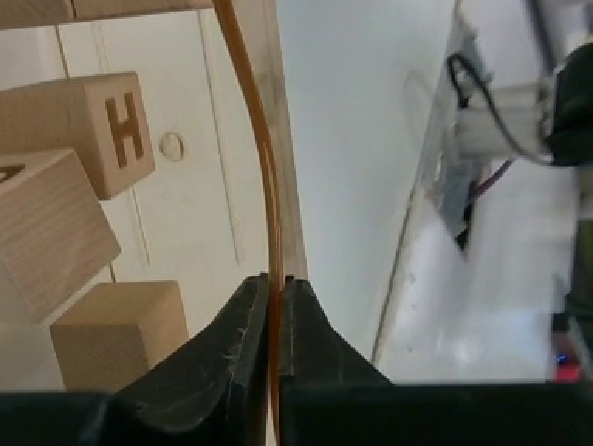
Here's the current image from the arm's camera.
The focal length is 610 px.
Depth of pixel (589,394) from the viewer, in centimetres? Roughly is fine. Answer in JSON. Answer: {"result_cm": 3}
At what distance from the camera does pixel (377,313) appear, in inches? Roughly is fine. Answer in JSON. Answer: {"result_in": 17}
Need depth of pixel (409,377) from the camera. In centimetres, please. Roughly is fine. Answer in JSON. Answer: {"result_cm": 46}
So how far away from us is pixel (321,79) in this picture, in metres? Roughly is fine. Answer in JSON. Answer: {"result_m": 0.37}
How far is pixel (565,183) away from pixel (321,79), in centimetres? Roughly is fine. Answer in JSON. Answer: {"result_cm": 76}
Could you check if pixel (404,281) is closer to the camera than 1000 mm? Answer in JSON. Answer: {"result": true}
